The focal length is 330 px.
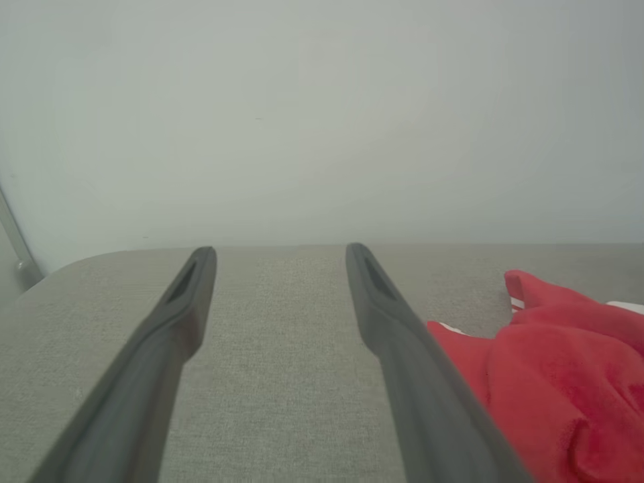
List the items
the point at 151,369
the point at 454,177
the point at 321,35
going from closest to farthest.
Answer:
the point at 151,369, the point at 321,35, the point at 454,177

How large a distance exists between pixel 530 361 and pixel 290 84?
1.665 feet

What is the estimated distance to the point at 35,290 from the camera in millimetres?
396

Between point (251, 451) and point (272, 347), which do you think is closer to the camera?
point (251, 451)

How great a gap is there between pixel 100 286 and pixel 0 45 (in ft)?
1.643

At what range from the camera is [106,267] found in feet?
1.419

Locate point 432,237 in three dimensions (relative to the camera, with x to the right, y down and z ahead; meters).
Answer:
(0.218, -0.008, 0.669)

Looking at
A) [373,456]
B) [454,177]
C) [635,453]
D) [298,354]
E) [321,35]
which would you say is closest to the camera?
[635,453]

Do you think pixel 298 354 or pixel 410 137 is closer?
pixel 298 354

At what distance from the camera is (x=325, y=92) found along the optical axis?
544 mm

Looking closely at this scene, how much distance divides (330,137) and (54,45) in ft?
1.639

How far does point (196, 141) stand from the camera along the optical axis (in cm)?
57.8

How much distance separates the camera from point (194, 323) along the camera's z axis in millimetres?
78

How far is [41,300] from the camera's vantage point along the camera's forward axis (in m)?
0.371

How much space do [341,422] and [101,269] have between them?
15.21 inches

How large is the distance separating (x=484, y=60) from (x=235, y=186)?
47.3 centimetres

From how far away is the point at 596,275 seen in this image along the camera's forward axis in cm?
38.9

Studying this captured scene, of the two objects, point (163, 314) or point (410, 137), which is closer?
point (163, 314)

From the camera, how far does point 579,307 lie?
24.0 centimetres

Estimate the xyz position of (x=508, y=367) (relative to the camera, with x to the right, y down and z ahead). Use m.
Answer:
(0.106, 0.072, 0.195)

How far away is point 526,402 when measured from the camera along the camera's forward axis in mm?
179

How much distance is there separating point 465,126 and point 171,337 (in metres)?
0.614

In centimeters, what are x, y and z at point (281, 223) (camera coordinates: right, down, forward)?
(-8.2, -3.6, 65.5)
